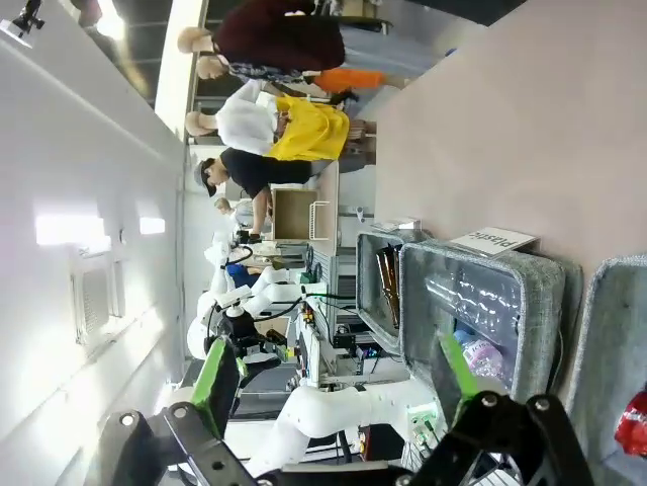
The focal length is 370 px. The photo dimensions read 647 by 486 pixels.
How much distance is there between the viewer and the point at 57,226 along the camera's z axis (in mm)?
2164

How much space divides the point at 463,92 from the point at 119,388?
4028 millimetres

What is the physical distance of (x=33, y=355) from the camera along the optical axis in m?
1.917

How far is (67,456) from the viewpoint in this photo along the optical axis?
2.142 meters

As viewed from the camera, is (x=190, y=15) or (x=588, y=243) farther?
(x=190, y=15)

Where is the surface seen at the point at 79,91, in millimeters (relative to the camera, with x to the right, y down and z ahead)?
(-1766, -1146, 2052)

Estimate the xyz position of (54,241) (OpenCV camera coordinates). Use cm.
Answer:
(-195.4, -6.7, 215.0)

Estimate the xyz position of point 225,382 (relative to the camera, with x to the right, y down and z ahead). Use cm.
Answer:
(-3.5, 4.7, 12.2)

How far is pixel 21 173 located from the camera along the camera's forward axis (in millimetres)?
1649

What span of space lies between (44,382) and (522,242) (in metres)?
2.990

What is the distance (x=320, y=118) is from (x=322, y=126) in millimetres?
49

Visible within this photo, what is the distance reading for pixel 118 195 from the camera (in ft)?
10.194

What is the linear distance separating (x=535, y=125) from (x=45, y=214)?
2710mm

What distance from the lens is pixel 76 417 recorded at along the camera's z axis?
240.6 centimetres

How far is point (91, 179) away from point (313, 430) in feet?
9.075

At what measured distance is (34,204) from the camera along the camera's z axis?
1853 millimetres

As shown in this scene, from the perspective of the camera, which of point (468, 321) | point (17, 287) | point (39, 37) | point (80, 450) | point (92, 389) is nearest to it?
point (468, 321)

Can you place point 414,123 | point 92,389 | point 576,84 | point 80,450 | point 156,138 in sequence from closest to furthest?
1. point 576,84
2. point 414,123
3. point 80,450
4. point 92,389
5. point 156,138

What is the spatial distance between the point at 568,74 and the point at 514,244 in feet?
0.742

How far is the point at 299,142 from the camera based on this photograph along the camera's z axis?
2.214 m

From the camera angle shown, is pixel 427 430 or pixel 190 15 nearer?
pixel 427 430

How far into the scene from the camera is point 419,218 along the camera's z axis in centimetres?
77.7

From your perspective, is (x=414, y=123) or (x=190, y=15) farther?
(x=190, y=15)
